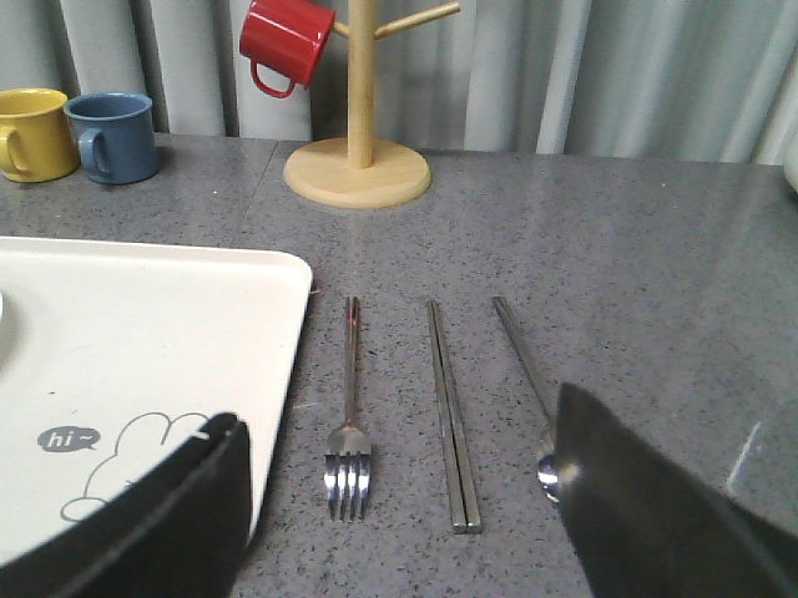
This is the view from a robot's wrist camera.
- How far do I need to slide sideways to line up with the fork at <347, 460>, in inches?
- Just about 1.2 in left.
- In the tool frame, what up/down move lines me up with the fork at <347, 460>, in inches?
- Move the gripper 5.2 in down.
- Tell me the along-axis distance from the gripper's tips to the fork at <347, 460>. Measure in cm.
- Close to 17.6 cm.
